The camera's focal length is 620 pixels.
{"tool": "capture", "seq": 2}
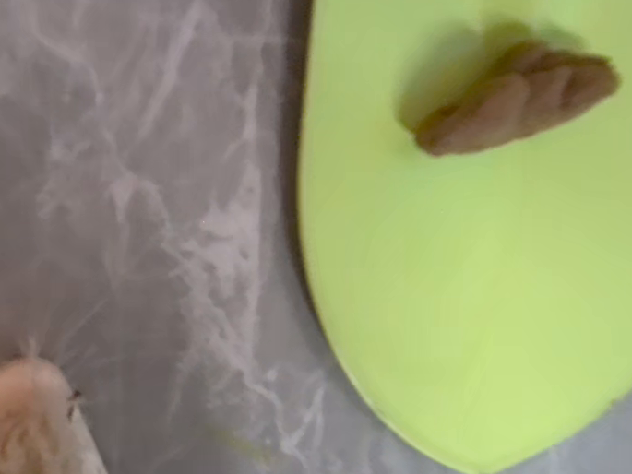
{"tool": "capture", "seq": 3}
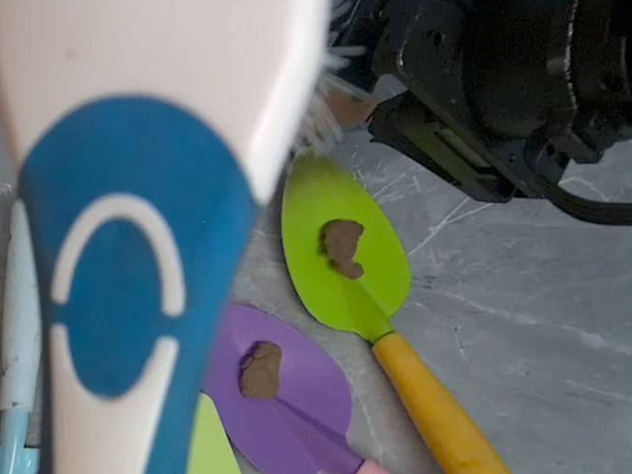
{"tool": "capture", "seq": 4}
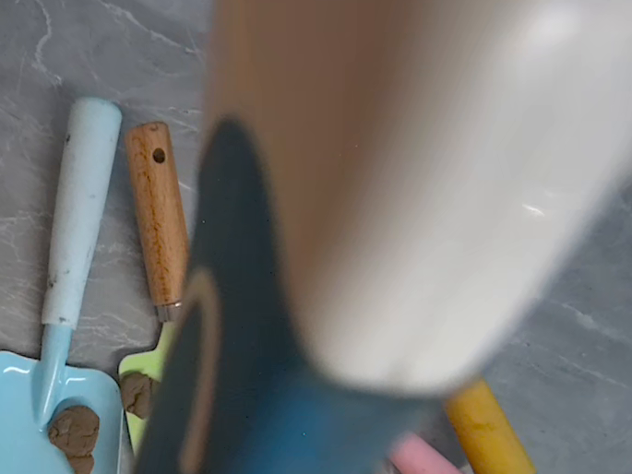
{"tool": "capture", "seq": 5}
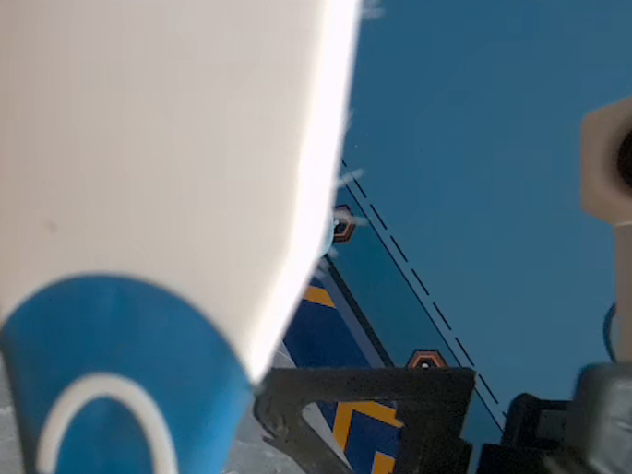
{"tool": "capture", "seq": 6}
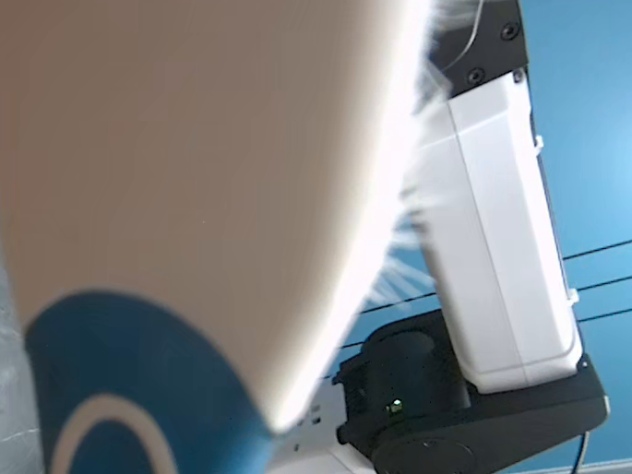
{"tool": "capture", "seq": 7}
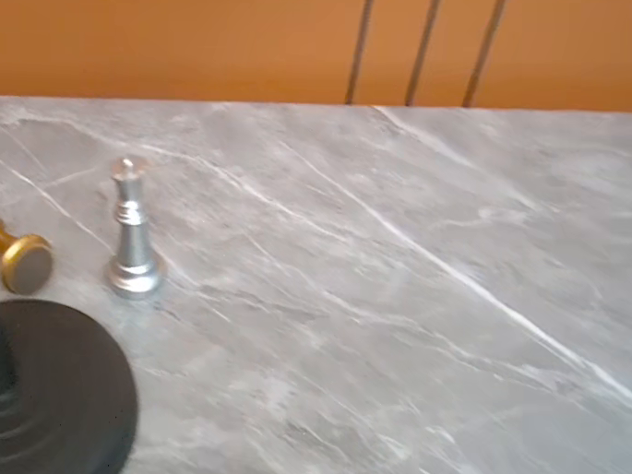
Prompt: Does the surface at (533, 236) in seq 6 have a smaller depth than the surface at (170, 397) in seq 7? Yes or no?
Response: no

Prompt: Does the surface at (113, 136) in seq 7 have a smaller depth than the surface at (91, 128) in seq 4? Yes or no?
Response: no

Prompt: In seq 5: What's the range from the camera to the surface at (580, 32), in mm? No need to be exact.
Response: 771 millimeters

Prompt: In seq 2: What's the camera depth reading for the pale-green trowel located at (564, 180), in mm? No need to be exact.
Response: 120 millimeters

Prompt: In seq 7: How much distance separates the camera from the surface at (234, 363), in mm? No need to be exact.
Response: 285 millimeters

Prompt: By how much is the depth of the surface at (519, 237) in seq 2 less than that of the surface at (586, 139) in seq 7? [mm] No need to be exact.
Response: 333 millimeters

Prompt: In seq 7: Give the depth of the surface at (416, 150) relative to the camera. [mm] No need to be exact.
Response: 428 millimeters

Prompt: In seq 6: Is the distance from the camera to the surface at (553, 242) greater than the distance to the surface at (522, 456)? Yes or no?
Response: no

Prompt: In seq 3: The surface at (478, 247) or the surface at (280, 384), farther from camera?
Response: the surface at (478, 247)

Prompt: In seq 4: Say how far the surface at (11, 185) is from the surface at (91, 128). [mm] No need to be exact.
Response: 49 millimeters

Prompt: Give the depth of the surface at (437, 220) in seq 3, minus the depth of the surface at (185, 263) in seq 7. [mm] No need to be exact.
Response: 101 millimeters

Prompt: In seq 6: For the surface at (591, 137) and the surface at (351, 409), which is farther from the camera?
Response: the surface at (591, 137)

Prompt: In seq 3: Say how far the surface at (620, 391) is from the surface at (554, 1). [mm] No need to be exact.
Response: 250 millimeters

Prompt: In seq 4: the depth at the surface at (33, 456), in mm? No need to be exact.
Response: 244 millimeters

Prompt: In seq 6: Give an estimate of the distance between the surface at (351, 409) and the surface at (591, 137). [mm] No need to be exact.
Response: 435 millimeters

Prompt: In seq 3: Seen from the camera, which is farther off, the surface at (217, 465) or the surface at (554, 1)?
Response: the surface at (217, 465)

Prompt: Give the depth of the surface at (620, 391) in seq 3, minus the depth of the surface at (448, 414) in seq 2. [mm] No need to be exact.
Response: 308 millimeters

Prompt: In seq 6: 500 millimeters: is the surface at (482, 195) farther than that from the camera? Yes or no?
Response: no

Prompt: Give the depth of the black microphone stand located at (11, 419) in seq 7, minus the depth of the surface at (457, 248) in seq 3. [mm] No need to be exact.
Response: -207 millimeters

